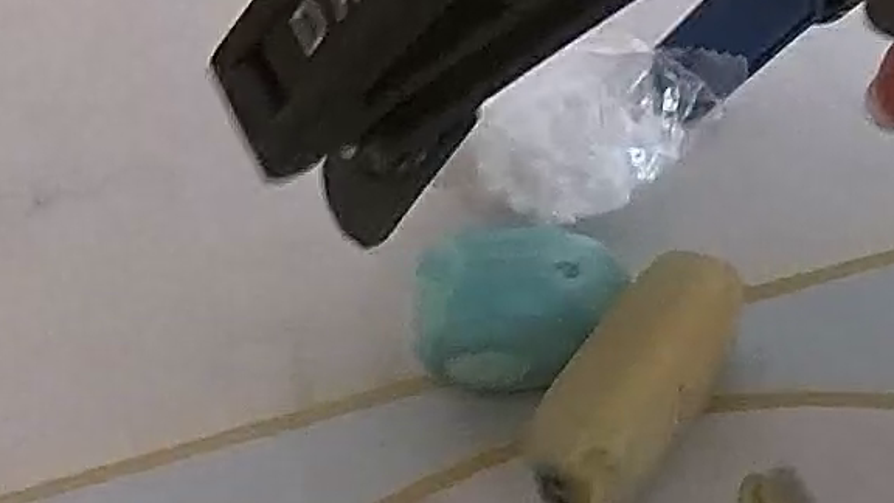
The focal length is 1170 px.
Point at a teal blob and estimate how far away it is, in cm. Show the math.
Position in the image: (503, 305)
Edge pixels: (415, 309), (607, 309)
Size in pixels = 607 - 415 = 192 px
True size: about 3.3 cm
Depth = focal length * true size / size in pixels = 1170 * 3.3 / 192 = 20.1 cm
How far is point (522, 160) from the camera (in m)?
0.22
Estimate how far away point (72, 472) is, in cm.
20.0
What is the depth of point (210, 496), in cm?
19.5
